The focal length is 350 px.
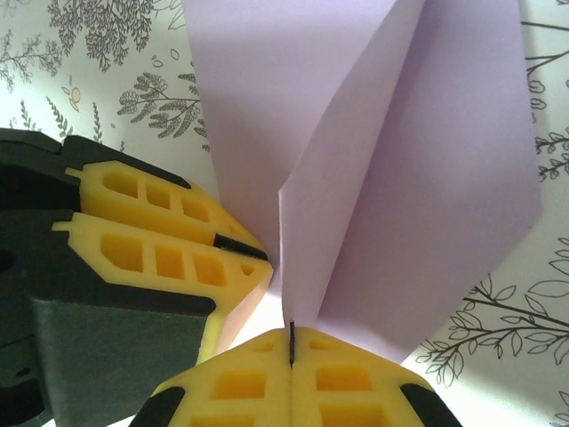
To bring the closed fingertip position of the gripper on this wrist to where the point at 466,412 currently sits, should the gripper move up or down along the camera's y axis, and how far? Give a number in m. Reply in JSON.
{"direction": "down", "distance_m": 0.020}

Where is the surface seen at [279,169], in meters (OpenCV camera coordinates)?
(-0.003, -0.015, 0.118)

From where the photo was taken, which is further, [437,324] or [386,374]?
[437,324]

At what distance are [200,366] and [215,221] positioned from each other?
0.051 meters

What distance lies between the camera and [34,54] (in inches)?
7.42

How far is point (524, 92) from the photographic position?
81 mm

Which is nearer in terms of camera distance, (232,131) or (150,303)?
(150,303)

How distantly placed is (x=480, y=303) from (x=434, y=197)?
30 millimetres

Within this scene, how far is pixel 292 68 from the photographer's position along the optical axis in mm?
111

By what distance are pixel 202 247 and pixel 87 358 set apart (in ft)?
0.124

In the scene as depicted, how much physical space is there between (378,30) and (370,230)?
0.179 feet

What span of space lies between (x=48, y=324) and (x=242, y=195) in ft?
0.240

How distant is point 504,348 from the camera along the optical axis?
8.9 centimetres

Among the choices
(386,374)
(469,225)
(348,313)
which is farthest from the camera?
(348,313)

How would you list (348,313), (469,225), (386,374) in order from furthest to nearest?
(348,313) → (469,225) → (386,374)

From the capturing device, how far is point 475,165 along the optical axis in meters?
0.088

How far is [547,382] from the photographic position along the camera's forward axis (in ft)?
0.280

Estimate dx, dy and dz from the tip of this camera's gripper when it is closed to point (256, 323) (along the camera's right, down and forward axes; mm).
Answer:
(-13, 6, 37)

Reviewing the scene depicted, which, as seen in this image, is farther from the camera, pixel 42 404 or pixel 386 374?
pixel 42 404

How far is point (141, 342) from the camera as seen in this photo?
79 mm

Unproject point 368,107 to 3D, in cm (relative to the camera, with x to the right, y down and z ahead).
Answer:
(2.2, -2.9, 9.6)

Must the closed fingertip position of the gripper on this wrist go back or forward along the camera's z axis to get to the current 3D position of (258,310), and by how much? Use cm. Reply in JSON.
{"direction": "forward", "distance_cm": 3.6}

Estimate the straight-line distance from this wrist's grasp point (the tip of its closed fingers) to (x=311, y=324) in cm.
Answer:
2.1

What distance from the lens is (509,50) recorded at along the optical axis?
3.22 inches

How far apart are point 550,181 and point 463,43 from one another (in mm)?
40

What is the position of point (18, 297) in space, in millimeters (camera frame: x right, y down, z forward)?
(-52, 16, 67)

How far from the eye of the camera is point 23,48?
19.4cm
